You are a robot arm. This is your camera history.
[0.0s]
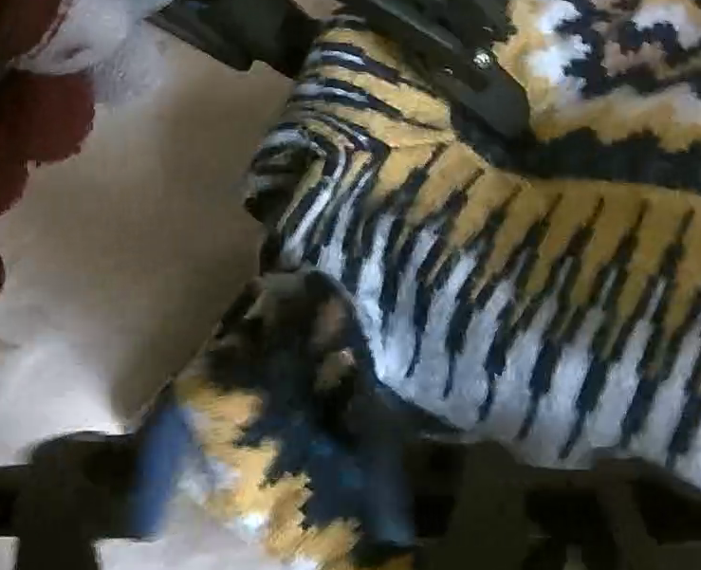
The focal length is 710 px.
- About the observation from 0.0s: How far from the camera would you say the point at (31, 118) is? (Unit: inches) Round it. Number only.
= 5
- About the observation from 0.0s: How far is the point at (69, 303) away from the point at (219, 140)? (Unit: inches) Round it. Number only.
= 3
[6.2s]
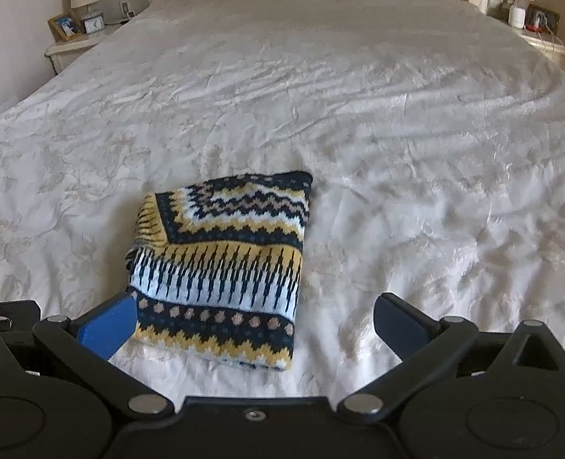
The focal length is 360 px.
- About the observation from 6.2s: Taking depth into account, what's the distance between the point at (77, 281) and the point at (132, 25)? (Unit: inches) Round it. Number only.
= 43
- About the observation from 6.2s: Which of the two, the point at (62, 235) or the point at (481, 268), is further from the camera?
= point at (62, 235)
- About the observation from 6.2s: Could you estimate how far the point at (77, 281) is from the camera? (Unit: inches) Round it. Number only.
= 17
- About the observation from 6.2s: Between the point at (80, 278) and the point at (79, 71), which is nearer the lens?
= point at (80, 278)
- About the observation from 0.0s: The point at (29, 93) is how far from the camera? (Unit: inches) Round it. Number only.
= 5
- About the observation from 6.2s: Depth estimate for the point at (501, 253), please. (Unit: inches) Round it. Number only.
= 17
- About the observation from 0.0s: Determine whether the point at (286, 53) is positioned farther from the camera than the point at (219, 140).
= no
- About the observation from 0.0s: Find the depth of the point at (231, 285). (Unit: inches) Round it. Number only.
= 9
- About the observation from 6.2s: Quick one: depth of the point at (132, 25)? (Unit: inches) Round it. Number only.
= 43
